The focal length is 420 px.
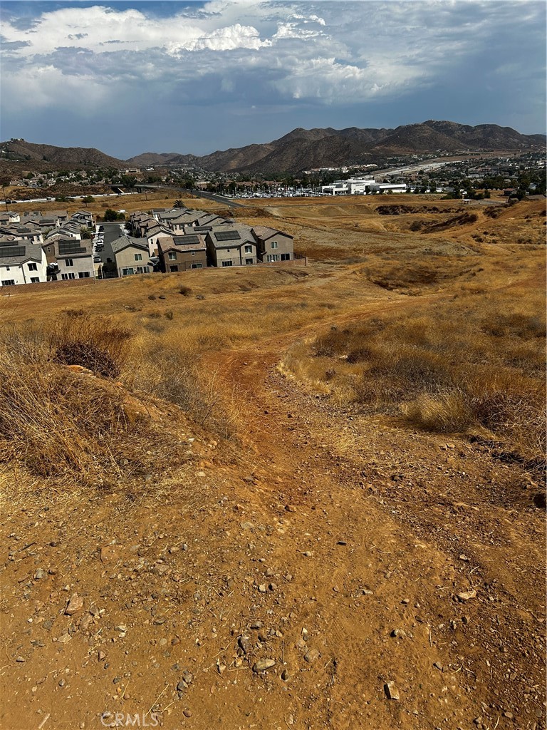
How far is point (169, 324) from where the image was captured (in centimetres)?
2969

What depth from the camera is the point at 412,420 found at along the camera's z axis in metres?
11.6

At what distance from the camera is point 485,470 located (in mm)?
8688

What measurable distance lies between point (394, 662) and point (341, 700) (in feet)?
2.54

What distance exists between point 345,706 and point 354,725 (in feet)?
0.56

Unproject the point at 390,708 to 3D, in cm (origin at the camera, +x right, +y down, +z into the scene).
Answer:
(119, 350, 430)

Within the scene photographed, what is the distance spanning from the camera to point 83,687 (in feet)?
14.0

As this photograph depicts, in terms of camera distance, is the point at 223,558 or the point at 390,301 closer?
the point at 223,558

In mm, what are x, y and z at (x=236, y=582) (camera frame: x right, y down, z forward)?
(-483, 2811, 5453)

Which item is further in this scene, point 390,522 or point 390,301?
point 390,301

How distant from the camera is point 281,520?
693 centimetres

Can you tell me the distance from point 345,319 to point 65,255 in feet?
133

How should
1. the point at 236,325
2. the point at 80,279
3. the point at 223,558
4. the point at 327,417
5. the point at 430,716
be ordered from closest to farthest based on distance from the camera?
the point at 430,716, the point at 223,558, the point at 327,417, the point at 236,325, the point at 80,279

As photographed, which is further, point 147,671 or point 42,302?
point 42,302

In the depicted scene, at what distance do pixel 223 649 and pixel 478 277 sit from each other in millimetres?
50289

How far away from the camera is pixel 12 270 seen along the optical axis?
5209 centimetres

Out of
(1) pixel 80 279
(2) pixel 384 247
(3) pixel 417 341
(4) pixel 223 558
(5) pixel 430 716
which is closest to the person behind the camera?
(5) pixel 430 716

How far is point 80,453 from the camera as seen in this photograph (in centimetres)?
737

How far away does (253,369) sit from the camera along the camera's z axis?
19531 millimetres

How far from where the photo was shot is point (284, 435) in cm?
1123

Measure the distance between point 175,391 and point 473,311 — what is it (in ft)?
84.6

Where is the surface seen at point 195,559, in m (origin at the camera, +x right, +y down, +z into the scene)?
(-1.06, 2.64, 5.73)

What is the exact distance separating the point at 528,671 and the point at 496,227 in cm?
8953
